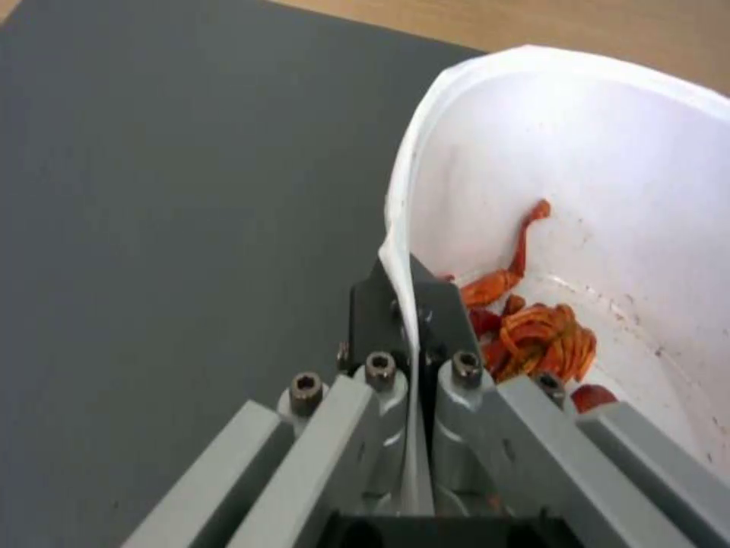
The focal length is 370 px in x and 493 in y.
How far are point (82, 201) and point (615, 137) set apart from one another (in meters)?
0.274

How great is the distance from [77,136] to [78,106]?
2.0 cm

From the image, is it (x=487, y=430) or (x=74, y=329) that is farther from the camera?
(x=74, y=329)

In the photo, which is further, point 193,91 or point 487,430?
point 193,91

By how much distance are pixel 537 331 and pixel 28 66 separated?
1.042 ft

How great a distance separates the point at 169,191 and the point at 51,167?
0.205 ft

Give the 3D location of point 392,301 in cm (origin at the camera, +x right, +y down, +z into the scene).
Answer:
(1.0, 0.6, 12.3)

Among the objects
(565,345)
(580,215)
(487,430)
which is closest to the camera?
(487,430)

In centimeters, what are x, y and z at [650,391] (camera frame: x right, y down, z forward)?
(14.9, 4.5, 19.0)

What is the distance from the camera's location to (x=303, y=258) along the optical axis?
0.204 m

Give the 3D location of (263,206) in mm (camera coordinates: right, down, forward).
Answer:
(-58, -30, 214)

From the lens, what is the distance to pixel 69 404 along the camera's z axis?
0.154m

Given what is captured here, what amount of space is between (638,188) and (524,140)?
2.35 inches

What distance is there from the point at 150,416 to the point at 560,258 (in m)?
0.217

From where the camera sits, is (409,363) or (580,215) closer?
(409,363)

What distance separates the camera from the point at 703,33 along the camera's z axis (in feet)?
1.601

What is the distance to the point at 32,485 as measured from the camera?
14.0 centimetres

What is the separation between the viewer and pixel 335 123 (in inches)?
10.01

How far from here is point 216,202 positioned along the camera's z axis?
211 mm

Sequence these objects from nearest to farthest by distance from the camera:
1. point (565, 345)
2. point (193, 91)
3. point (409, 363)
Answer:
1. point (409, 363)
2. point (565, 345)
3. point (193, 91)

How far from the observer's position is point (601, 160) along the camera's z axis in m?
0.185

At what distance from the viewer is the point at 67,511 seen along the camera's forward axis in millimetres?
139

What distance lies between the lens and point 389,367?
0.100m
